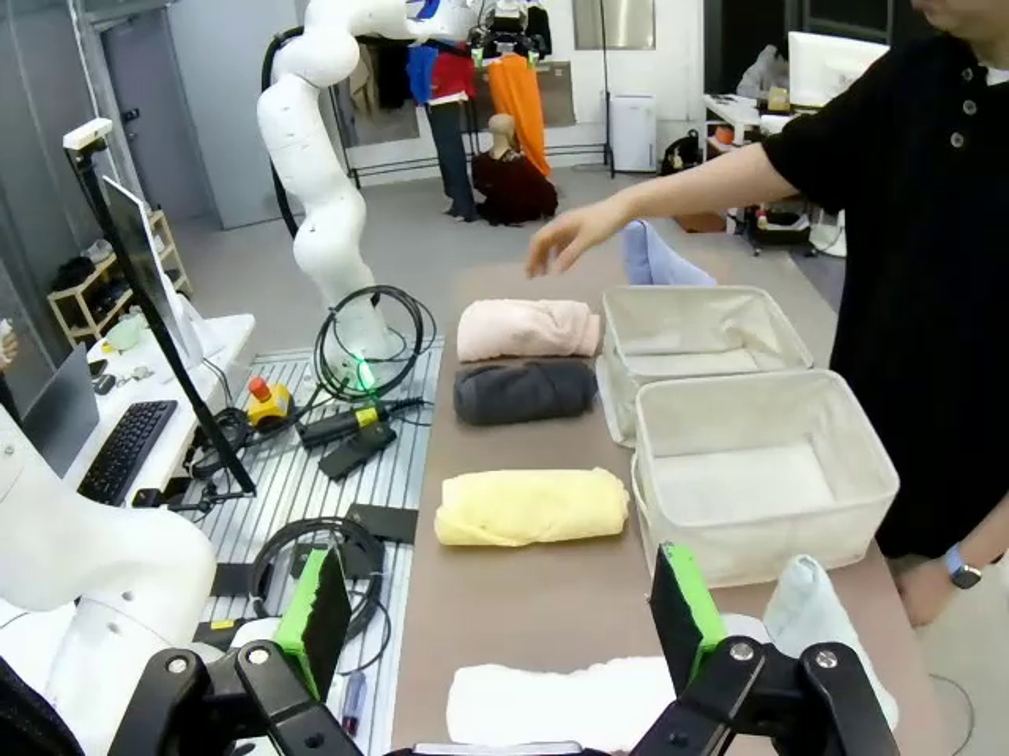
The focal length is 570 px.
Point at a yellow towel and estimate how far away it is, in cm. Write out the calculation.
Location: (506, 507)
Edges: (436, 510), (625, 505)
Size in pixels = √((625 − 436)² + (510 − 505)²) = 189 px
True size ≈ 22.2 cm
Depth = focal length × true size / size in pixels = 570 × 22.2 / 189 = 67.0 cm
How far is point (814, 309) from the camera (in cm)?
219.3
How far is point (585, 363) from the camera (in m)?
0.859
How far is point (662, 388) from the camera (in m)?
0.652
